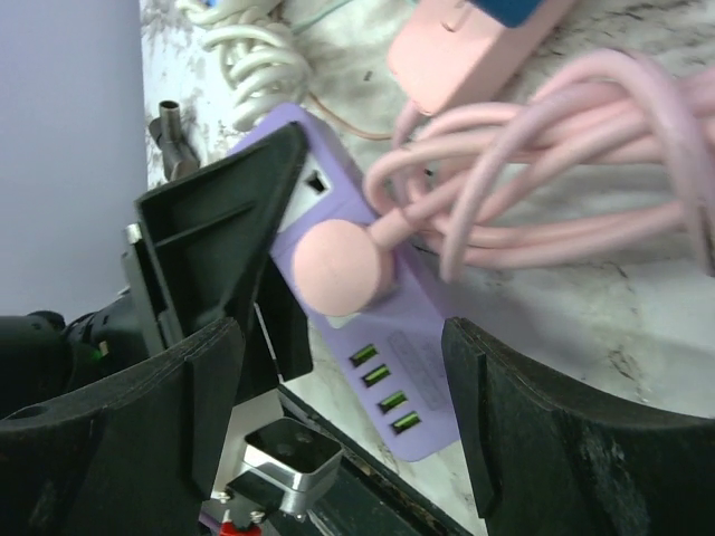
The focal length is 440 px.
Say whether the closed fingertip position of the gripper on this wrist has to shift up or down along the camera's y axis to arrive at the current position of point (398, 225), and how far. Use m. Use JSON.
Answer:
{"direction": "up", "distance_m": 0.035}

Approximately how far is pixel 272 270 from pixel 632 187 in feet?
0.532

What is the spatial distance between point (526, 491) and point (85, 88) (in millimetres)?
717

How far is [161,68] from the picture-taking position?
0.525 meters

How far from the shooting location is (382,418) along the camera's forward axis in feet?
0.570

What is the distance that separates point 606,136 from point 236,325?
118 mm

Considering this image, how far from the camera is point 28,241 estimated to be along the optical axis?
0.591m

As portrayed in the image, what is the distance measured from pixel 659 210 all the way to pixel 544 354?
3.89 inches

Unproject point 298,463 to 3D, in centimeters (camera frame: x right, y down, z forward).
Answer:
(-3.0, 9.3, 20.9)

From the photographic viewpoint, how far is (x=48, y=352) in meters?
0.207

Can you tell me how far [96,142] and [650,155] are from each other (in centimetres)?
69.6

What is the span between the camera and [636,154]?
0.351 ft

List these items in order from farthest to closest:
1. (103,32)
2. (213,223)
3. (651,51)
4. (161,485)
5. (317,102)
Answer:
(103,32) → (317,102) → (213,223) → (651,51) → (161,485)

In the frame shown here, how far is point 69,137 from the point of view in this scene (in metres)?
0.596

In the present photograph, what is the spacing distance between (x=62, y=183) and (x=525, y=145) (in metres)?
0.671

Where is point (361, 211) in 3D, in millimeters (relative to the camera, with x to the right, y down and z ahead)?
(0, -23, 175)

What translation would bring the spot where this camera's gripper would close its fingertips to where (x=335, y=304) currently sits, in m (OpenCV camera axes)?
(-0.003, -0.007, 0.013)

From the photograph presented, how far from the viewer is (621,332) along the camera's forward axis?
0.168 m

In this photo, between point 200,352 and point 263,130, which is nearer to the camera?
point 200,352

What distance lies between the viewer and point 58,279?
24.55 inches

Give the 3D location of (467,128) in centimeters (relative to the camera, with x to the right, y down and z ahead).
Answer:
(3.5, -4.6, 14.2)

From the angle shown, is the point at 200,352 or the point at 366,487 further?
the point at 366,487

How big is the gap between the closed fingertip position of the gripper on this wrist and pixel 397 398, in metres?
0.043

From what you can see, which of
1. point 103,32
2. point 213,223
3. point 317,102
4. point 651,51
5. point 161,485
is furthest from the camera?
point 103,32

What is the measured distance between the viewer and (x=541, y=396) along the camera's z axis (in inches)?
3.14

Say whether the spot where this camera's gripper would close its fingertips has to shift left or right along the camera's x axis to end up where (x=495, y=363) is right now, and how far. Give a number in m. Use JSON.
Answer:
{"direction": "right", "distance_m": 0.037}
